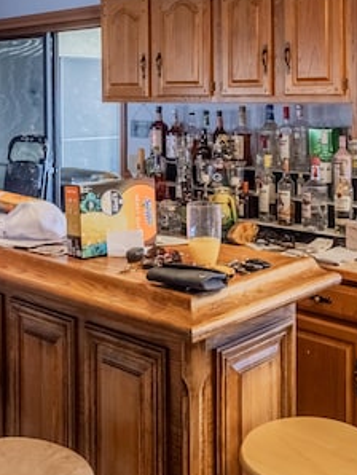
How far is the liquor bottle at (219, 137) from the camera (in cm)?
350.2
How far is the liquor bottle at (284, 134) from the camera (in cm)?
327.7
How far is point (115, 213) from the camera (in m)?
2.00
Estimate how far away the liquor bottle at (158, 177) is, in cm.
384.8
